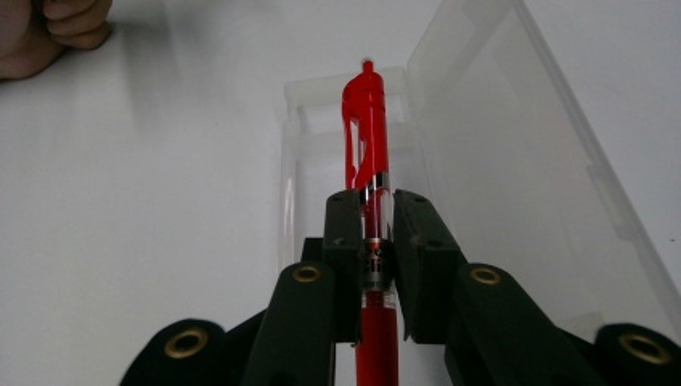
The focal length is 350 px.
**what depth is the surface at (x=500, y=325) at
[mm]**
53

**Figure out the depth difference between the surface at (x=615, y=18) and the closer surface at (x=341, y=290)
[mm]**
153

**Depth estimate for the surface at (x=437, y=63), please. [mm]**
173

